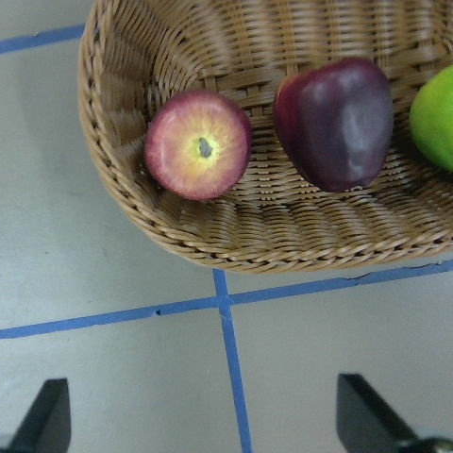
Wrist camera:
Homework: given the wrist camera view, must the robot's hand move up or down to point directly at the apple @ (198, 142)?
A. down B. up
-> B. up
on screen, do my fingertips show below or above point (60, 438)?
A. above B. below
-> A. above
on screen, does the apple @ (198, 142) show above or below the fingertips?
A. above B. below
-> A. above
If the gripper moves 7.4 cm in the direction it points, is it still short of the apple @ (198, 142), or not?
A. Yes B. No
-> A. Yes
